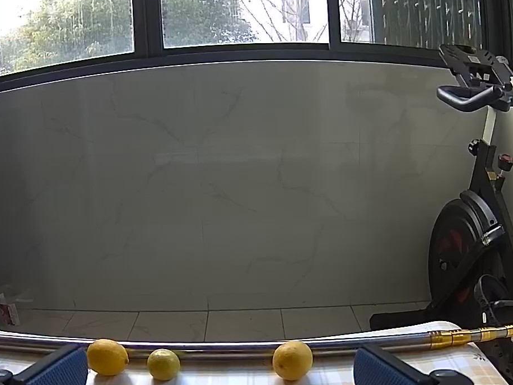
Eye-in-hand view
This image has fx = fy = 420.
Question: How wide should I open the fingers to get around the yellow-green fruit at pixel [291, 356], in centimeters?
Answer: 5.7 centimeters

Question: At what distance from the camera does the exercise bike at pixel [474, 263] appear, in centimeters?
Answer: 110.3 centimeters

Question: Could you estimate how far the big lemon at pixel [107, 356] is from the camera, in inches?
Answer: 22.8 inches

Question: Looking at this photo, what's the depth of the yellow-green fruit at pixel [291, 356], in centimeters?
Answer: 55.2 centimeters

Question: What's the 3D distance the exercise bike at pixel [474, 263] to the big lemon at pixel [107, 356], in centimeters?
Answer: 108.2 centimeters

